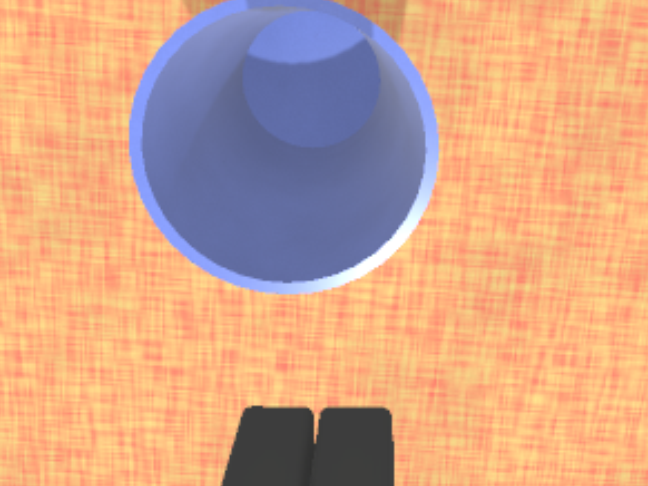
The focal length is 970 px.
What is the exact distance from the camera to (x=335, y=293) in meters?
0.335

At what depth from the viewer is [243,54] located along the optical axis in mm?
301

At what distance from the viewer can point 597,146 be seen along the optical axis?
31.2 centimetres

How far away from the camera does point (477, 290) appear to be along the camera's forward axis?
33.2cm

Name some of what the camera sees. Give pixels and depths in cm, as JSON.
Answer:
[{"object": "cup", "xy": [283, 143], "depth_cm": 31.2}]

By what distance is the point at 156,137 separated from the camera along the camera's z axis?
233mm

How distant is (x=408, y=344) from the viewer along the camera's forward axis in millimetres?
340

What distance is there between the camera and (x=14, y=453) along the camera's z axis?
1.193 ft

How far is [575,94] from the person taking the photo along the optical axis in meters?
0.307
